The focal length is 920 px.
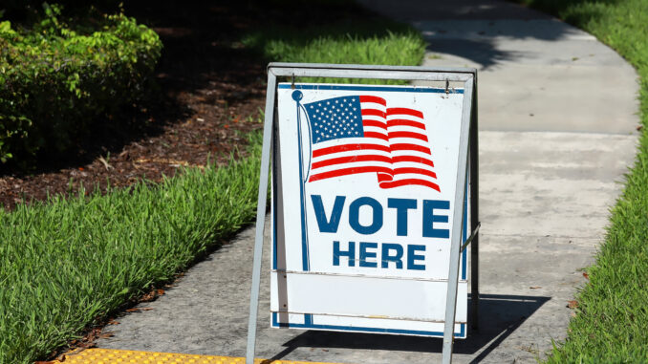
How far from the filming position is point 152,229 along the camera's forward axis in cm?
538

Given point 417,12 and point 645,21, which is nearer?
point 645,21

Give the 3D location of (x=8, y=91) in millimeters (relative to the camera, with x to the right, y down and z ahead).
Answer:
(-2298, -661, 6672)

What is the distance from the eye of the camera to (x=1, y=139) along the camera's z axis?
266 inches

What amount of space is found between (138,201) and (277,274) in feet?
7.10

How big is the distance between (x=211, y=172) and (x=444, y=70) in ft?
10.2

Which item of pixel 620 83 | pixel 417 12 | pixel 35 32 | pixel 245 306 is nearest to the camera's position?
pixel 245 306

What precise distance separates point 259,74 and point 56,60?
3.85 metres

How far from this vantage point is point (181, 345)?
171 inches

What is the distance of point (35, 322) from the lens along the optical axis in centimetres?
421

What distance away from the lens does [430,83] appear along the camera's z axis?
30.6 ft

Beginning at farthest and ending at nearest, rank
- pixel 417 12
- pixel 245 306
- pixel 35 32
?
1. pixel 417 12
2. pixel 35 32
3. pixel 245 306

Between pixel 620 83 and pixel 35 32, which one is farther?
pixel 620 83

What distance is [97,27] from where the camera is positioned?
912 cm

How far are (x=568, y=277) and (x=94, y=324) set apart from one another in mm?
2601

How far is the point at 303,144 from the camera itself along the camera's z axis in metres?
4.10

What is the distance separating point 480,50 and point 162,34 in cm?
427

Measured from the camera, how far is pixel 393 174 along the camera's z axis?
4.04m

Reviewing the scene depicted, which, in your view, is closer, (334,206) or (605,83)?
(334,206)

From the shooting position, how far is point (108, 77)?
7762 millimetres

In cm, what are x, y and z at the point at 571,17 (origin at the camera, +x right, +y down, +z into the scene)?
(382, -254, 1420)

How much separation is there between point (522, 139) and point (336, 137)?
4.35 meters

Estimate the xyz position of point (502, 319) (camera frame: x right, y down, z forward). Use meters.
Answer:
(0.91, 0.70, 4.66)
